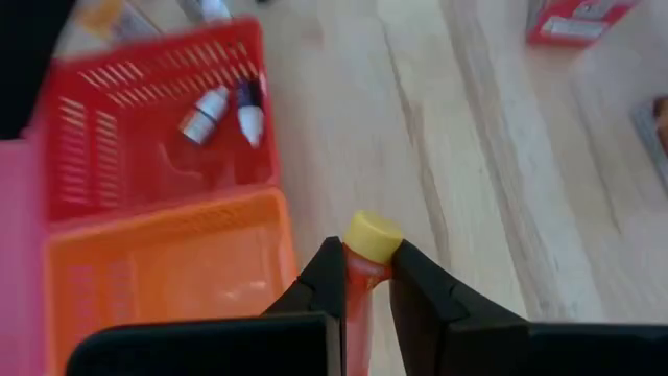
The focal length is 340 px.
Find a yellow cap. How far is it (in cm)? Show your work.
Position in the image: (374, 236)
Opposite edges: (349, 225), (397, 248)
Apparent size = sqrt((397 - 349)**2 + (248 - 225)**2) = 53 px
Real size ~ 1.4 cm
Distance = focal length * real size / apparent size = 340 * 1.4 / 53 = 9.0 cm
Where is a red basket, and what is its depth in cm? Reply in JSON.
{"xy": [123, 161], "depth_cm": 26.1}
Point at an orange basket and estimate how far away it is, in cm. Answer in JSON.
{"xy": [193, 261], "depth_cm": 24.6}
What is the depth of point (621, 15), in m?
0.211
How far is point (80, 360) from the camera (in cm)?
3.7
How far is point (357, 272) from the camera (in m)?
0.089
